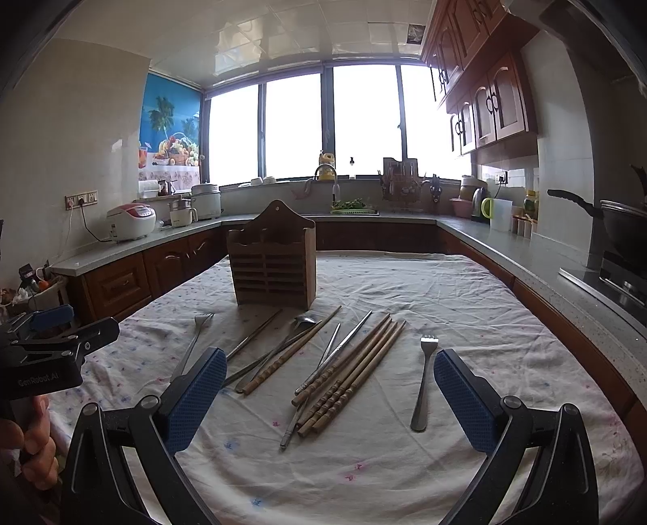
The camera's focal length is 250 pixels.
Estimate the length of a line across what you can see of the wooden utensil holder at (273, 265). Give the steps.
True span ≈ 19.0 cm
Edges: (271, 202), (271, 305)
Apparent span = 305 − 202 = 103 px
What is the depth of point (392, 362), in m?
0.280
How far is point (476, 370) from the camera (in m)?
0.247
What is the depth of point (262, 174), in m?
2.178
